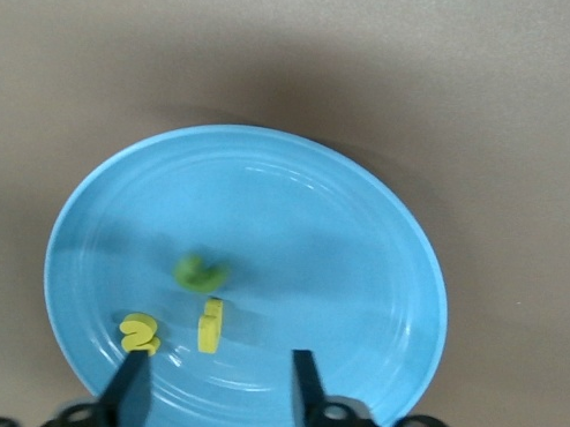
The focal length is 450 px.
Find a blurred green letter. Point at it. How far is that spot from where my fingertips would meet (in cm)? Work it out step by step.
Where the fingertips would meet: at (220, 372), depth ~ 16.4 cm
Blurred green letter: at (199, 269), depth ~ 23.3 cm
Ahead = object depth - fingertip depth = 23.3 - 16.4 = 6.9 cm
Right of the fingertips ~ -1.5 cm
Down from the fingertips ~ -2.8 cm
Distance = sqrt(ahead**2 + right**2 + down**2) = sqrt(6.9**2 + (-1.5)**2 + (-2.8)**2) = 7.6 cm
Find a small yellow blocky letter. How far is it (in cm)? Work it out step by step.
Location: (211, 327)
Edges: (205, 352), (214, 299)
Apparent span = sqrt((214 - 205)**2 + (352 - 299)**2) = 54 px
Physical span ~ 2.7 cm
Distance = focal length * physical span / apparent span = 450 * 2.7 / 54 = 22.5 cm
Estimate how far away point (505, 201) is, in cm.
20.3
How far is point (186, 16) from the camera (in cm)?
19.2
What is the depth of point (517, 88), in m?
0.185
